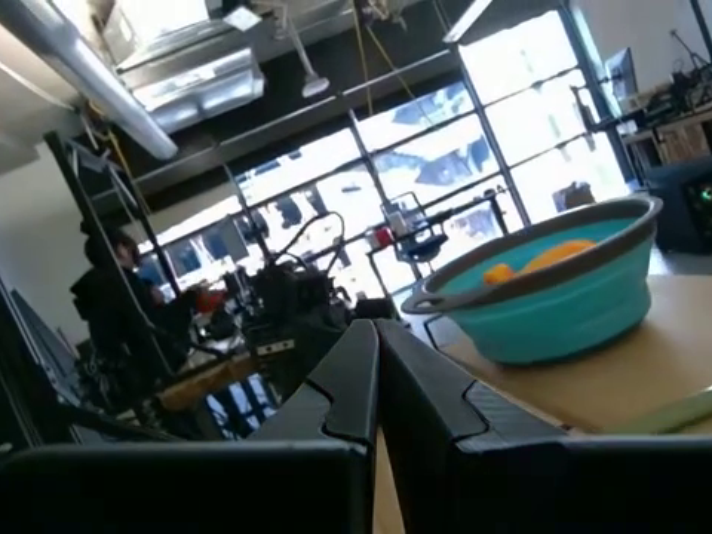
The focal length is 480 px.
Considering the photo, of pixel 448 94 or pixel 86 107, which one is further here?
pixel 448 94

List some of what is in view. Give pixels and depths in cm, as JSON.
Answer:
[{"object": "bowl", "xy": [542, 297], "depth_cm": 33.7}]

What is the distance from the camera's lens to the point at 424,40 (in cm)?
445.6

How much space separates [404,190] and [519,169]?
109.3 centimetres

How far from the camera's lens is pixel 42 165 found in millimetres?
3623

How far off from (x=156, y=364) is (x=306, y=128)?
306.9 centimetres

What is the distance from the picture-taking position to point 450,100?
453.0cm

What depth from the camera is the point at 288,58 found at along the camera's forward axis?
4360 millimetres

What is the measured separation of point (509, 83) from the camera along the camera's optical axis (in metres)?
4.535

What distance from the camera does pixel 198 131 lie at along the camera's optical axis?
4.310 m

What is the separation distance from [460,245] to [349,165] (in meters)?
1.273

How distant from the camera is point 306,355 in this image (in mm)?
574

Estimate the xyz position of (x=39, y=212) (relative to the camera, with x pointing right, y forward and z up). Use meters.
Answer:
(-2.417, 3.581, 0.413)

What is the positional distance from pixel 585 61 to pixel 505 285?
15.548 ft

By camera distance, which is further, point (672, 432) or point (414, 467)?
point (672, 432)

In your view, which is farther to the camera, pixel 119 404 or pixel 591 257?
pixel 119 404

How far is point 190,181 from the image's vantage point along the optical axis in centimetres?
433.0

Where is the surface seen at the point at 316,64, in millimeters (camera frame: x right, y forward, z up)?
(-362, 4385, 1844)
